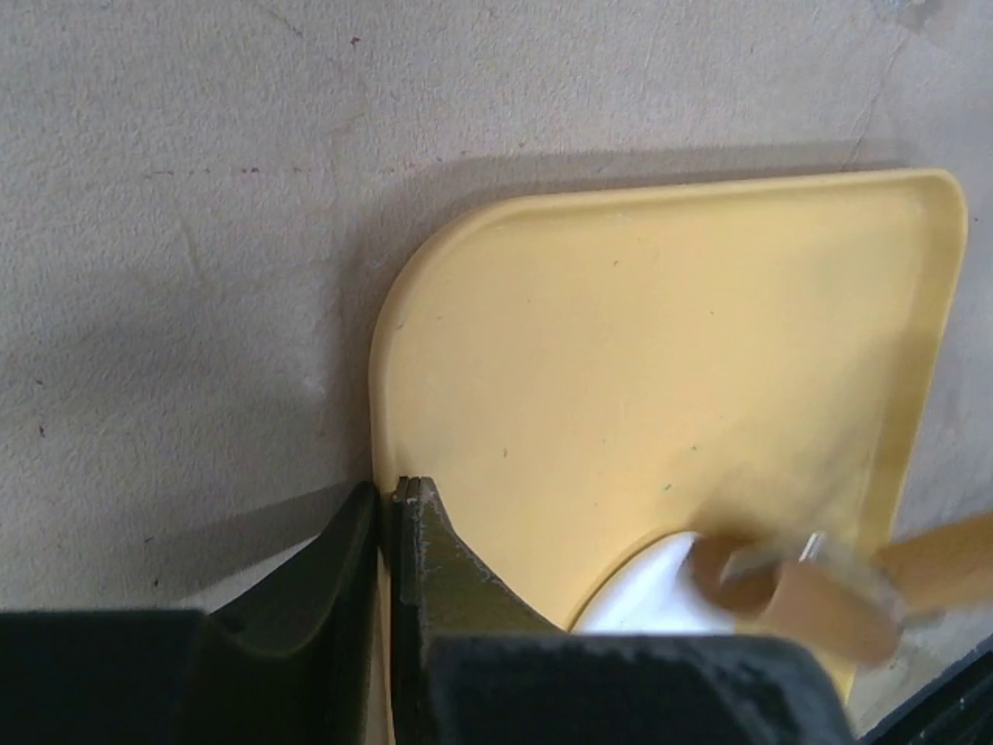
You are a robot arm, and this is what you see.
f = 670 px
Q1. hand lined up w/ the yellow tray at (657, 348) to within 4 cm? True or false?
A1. False.

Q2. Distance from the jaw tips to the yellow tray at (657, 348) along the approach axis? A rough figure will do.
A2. Around 2 in.

